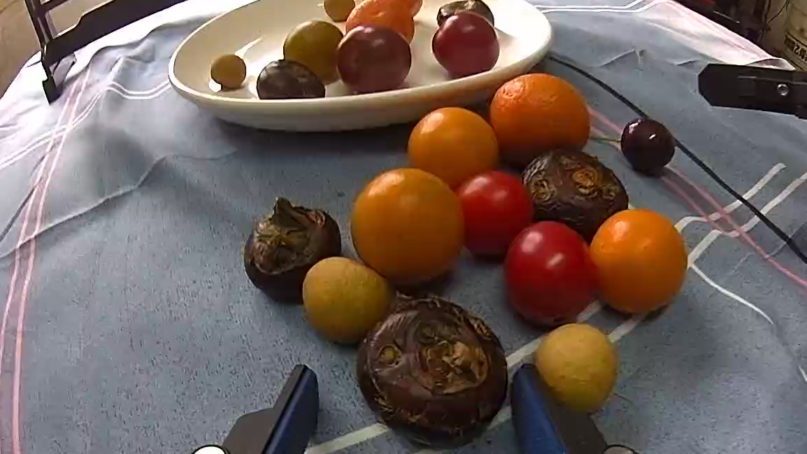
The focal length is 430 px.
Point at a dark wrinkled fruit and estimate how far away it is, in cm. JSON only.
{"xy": [433, 372], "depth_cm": 10.6}
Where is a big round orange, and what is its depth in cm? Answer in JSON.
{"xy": [405, 217], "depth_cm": 12.8}
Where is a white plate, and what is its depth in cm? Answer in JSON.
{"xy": [254, 31], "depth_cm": 29.2}
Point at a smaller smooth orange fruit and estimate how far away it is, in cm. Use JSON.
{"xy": [452, 142], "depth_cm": 15.9}
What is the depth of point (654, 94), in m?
0.24
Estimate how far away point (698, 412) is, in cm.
10.8
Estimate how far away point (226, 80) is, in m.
0.24
